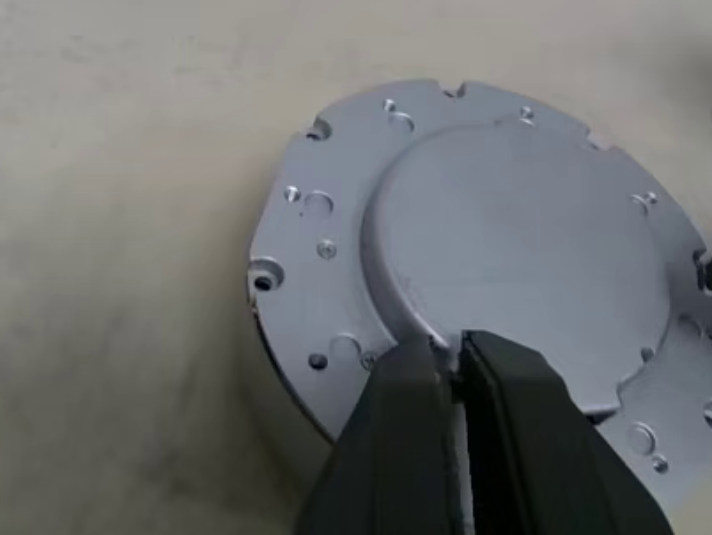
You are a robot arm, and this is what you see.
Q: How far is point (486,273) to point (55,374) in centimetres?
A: Around 6.9 cm.
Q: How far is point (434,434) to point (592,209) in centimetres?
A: Around 7.1 cm.
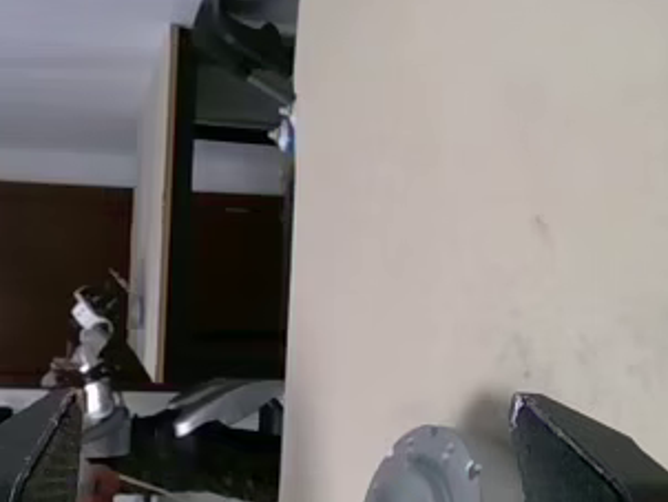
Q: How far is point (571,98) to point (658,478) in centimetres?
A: Around 24.2 cm.
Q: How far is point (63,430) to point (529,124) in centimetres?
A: Around 27.3 cm.
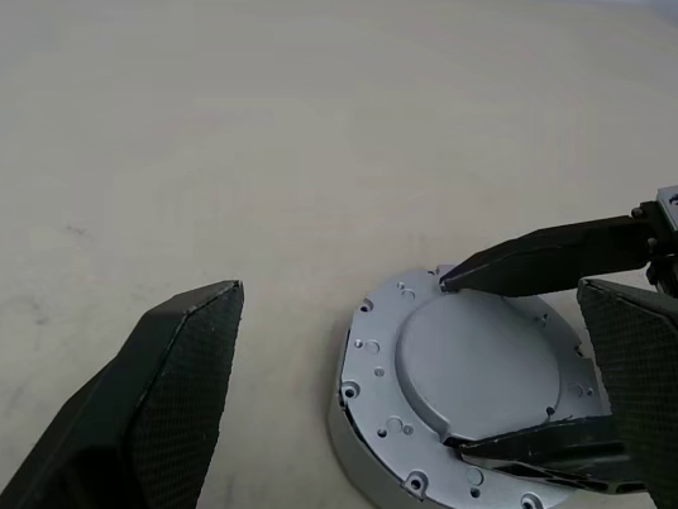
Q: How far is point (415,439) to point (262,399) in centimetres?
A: Around 6.1 cm.
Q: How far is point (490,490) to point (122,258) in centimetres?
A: Around 17.6 cm.
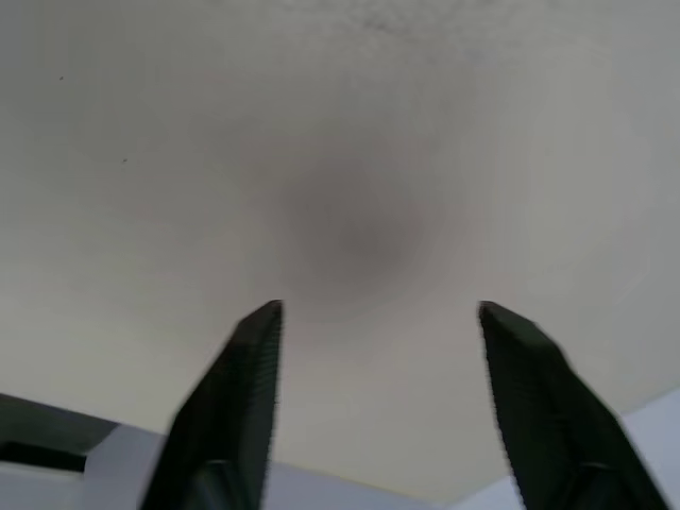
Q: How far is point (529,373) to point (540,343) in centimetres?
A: Around 0.7 cm.
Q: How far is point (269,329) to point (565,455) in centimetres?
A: Around 5.7 cm.
